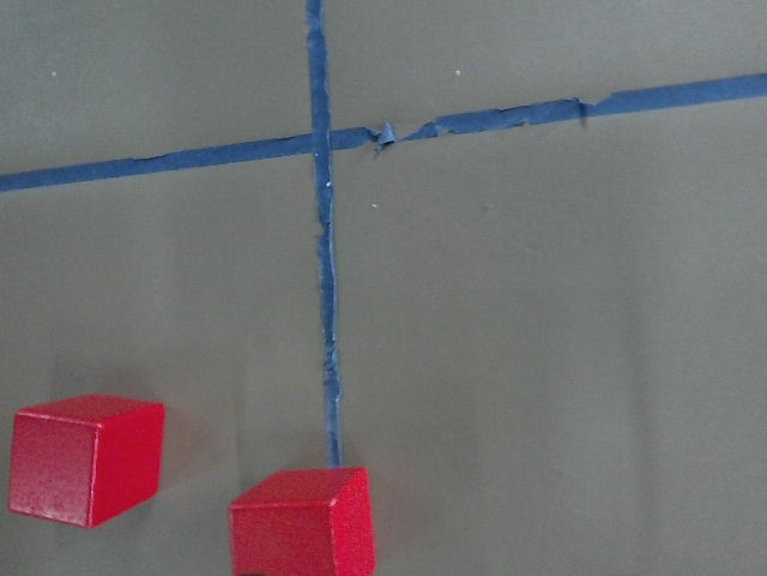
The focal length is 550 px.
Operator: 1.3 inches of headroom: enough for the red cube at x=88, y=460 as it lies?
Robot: No
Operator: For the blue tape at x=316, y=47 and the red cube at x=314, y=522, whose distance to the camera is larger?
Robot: blue tape
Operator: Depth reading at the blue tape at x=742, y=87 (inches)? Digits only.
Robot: 9.6
